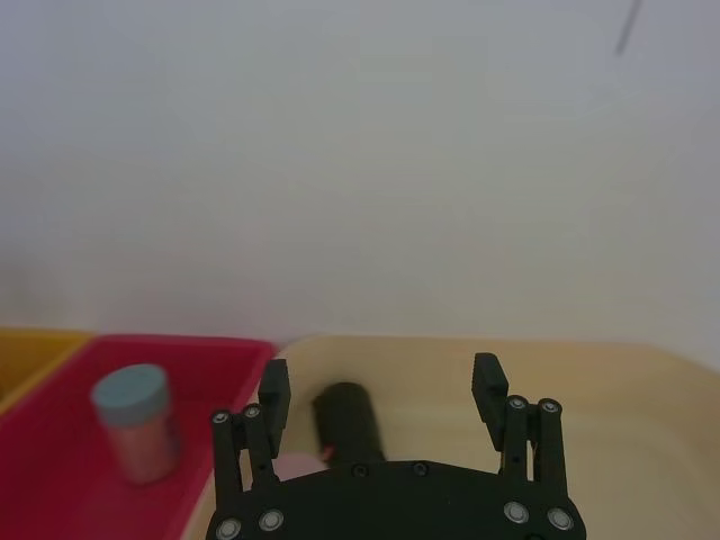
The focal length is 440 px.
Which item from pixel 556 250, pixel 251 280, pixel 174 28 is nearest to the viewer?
pixel 174 28

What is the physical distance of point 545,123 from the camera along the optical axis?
30.5 centimetres

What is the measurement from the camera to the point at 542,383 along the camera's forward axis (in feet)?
1.265

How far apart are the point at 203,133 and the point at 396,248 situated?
17.1 centimetres

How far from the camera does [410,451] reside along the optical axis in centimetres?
36.3

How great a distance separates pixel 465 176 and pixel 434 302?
0.112 metres

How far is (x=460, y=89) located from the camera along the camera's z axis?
0.296 meters

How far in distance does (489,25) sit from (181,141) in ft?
0.759

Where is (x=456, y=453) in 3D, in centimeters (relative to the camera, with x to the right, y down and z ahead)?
(7.7, 15.0, 36.1)

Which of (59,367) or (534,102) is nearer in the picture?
(534,102)

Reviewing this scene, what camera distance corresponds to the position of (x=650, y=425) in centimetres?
37.9

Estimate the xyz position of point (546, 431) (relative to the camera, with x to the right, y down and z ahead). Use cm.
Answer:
(5.7, 5.0, 13.6)

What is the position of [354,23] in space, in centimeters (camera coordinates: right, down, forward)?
(-0.4, -15.9, 28.2)

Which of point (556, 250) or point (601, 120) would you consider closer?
point (601, 120)

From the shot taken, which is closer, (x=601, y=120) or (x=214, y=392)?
(x=601, y=120)

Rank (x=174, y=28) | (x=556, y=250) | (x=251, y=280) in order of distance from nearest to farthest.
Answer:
(x=174, y=28), (x=556, y=250), (x=251, y=280)

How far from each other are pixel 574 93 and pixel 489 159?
0.068 metres

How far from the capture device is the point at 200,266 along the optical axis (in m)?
0.380

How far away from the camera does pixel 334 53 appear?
0.291 m

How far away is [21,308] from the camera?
0.414m

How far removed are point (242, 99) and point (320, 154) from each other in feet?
0.218

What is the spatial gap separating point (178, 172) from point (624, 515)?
419mm

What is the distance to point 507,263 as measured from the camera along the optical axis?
356 mm
